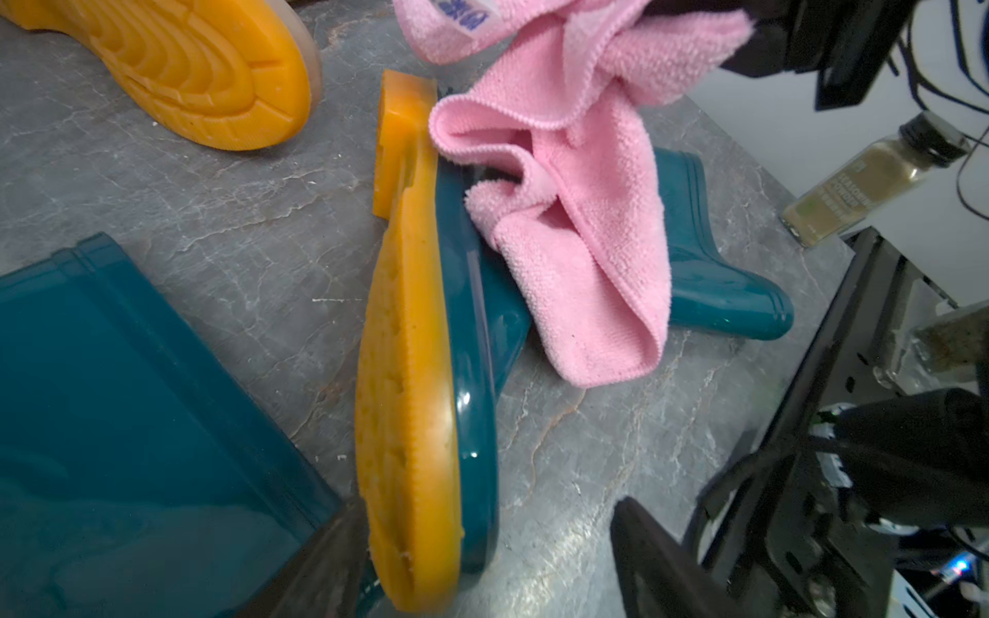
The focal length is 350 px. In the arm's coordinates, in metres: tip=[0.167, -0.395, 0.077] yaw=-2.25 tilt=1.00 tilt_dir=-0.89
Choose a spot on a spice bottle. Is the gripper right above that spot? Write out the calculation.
Spice bottle: pixel (866, 182)
Spot straight below the gripper: (491, 508)
Error right in the picture ≈ 0.326 m
Error up in the picture ≈ 0.226 m
Picture right, in the arm's axes = (cos(yaw), sin(yaw)) = (cos(-2.25), sin(-2.25)) = (-0.628, -0.778)
Picture up, in the arm's axes = (-sin(yaw), cos(yaw)) = (0.778, -0.628)
Move = error right × picture right + error up × picture up = 0.326 × (-0.628, -0.778) + 0.226 × (0.778, -0.628) = (-0.029, -0.396) m
Goal = tip + move = (0.167, -0.395) + (-0.029, -0.396) = (0.138, -0.791) m
Distance to move = √((-0.029)² + (-0.396)²) = 0.397 m
Lined up (within 0.02 m)? 0.397 ≥ 0.02, so no
